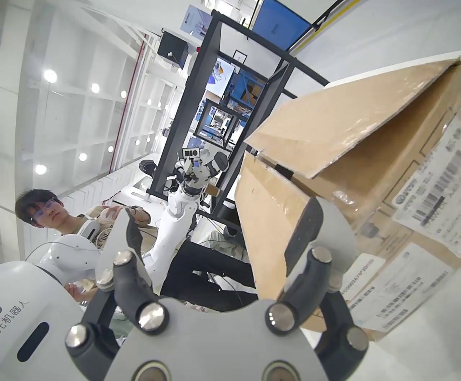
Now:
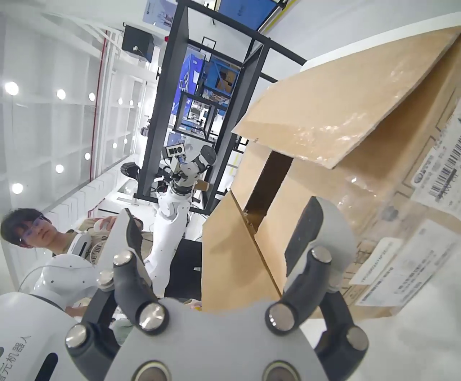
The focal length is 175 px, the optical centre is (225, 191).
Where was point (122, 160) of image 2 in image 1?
[142, 156]
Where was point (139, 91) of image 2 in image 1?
[168, 94]
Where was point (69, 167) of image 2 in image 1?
[92, 157]
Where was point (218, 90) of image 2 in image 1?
[243, 102]
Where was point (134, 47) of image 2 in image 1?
[169, 53]
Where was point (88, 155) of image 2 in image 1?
[111, 148]
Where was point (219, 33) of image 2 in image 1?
[250, 48]
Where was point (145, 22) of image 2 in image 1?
[182, 30]
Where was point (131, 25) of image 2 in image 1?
[169, 31]
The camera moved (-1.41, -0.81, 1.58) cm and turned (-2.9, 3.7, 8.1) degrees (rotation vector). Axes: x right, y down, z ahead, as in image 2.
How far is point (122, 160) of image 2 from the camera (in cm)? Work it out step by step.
Same point in image 1: (142, 156)
Lens distortion: small
With the camera's turn undone = (142, 156) rotated by (2.9, -3.7, -8.1) degrees = (122, 159)
Shift in y = 159 - 160 = -1 px, too small to triangulate
Depth by eye ≈ 541.0 cm
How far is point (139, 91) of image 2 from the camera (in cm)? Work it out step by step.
Same point in image 1: (168, 94)
Lens distortion: too large to triangulate
Depth by eye ≈ 490.6 cm
